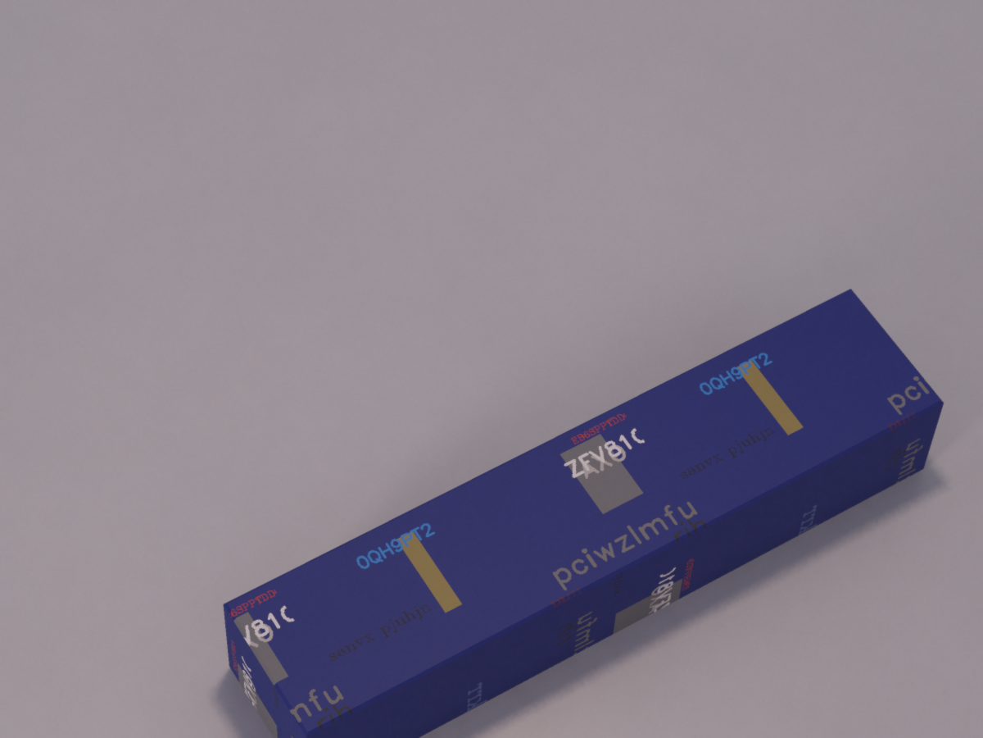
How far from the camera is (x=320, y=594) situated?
27.90 inches

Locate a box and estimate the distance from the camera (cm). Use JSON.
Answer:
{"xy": [584, 532], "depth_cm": 72.1}

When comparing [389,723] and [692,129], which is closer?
[389,723]

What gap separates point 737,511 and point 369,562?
0.096 meters

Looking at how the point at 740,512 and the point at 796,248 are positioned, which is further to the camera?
the point at 796,248

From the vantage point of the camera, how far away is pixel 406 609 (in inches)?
27.84

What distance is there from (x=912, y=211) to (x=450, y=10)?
154 millimetres

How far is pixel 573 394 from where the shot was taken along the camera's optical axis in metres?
0.786

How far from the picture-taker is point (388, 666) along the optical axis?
698 mm

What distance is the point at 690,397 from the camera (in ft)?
2.444

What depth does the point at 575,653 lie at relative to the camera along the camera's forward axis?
74.0 cm

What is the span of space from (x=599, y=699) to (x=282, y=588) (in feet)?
0.295

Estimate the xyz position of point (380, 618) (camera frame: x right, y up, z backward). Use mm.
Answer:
(-28, -62, -706)

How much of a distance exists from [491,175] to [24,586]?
18.7 cm

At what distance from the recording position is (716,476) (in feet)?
2.400

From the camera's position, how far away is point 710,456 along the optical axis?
0.735 metres

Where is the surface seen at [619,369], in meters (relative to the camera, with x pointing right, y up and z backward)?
(0.036, 0.000, -0.791)

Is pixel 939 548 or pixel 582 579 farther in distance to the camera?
pixel 939 548
